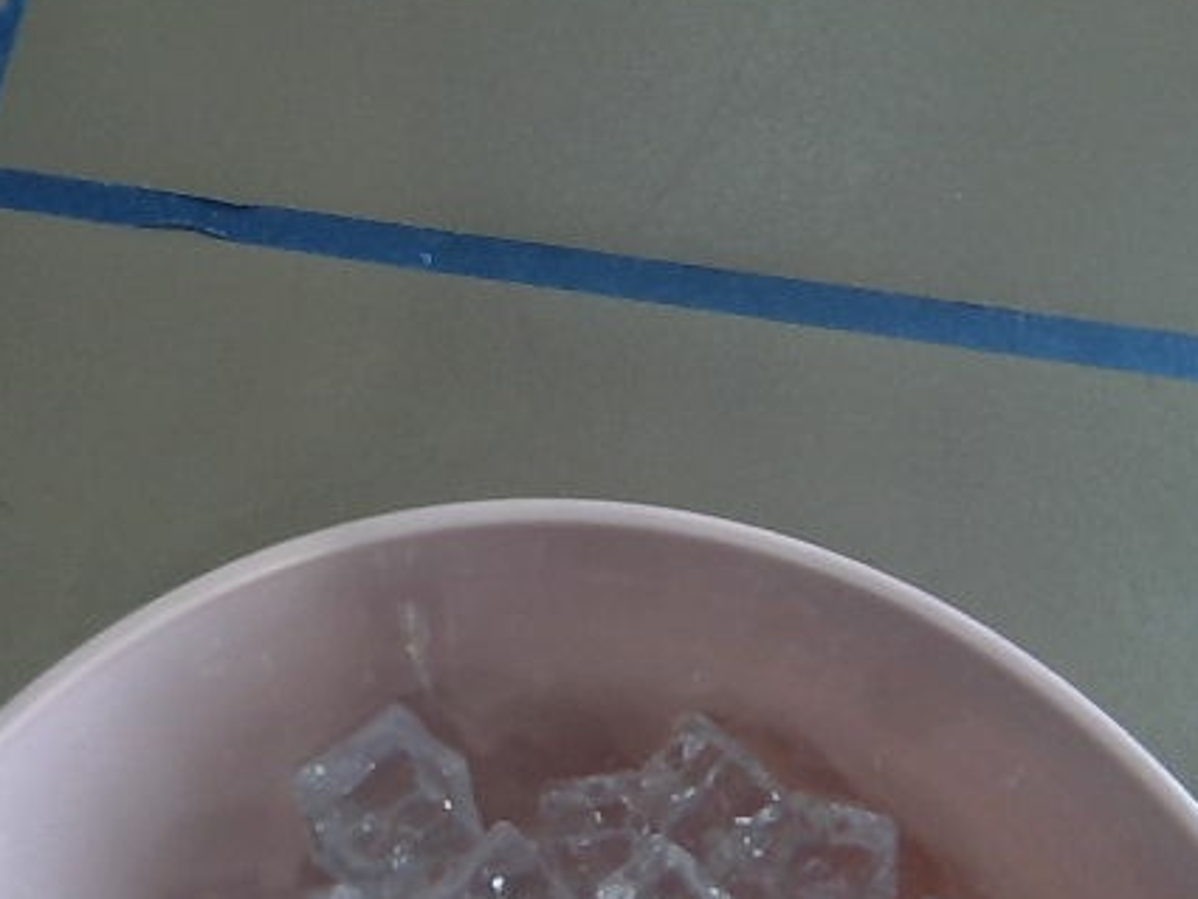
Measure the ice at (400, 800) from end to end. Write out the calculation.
Physical size: about 2.9 cm
Endpoints: (319, 857), (460, 760)
Apparent size = sqrt((460 - 319)^2 + (857 - 760)^2) = 171 px
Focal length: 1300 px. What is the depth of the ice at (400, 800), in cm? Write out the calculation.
Depth = focal length * physical size / apparent size = 1300 * 2.9 / 171 = 22.0 cm
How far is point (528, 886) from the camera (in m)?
0.215
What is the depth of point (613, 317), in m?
0.282
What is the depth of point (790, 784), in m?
0.218
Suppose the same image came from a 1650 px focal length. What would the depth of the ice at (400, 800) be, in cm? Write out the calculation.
Depth = focal length * physical size / apparent size = 1650 * 2.9 / 171 = 28.0 cm
